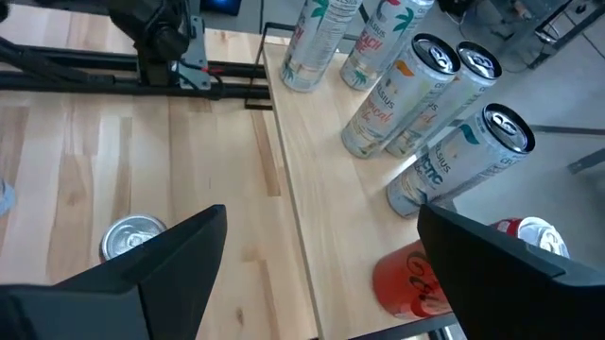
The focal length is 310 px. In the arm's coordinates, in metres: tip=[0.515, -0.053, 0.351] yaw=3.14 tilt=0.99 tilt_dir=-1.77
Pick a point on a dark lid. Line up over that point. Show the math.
Dark lid: pixel (433, 51)
Going straight down, the gripper lands at: (230, 331)
Offset right in the image ≈ 0.132 m
Offset up in the image ≈ 0.208 m
Image right, in the arm's axes = (cos(yaw), sin(yaw)) = (cos(3.14), sin(3.14)) = (-1.000, 0.002)
Image up, in the arm's axes = (-sin(yaw), cos(yaw)) = (-0.002, -1.000)
Move = offset right * image right + offset up * image up = 0.132 * (-1.000, 0.002) + 0.208 * (-0.002, -1.000) = (-0.132, -0.208) m
New position = tip + move = (0.515, -0.053) + (-0.132, -0.208) = (0.383, -0.261) m
Distance to move = sqrt((-0.132)^2 + (-0.208)^2) = 0.246 m
Lined up before moving (within 0.02 m)? 0.246 >= 0.02, so no
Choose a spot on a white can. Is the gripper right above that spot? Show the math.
White can: pixel (326, 14)
Going straight down, the gripper lands at: (230, 331)
Offset right in the image ≈ 0.037 m
Offset up in the image ≈ 0.269 m
Image right, in the arm's axes = (cos(yaw), sin(yaw)) = (cos(3.14), sin(3.14)) = (-1.000, 0.002)
Image up, in the arm's axes = (-sin(yaw), cos(yaw)) = (-0.002, -1.000)
Move = offset right * image right + offset up * image up = 0.037 * (-1.000, 0.002) + 0.269 * (-0.002, -1.000) = (-0.038, -0.269) m
New position = tip + move = (0.515, -0.053) + (-0.038, -0.269) = (0.477, -0.322) m
Distance to move = sqrt((-0.038)^2 + (-0.269)^2) = 0.272 m
Lined up (within 0.02 m)? 0.272 >= 0.02, so no
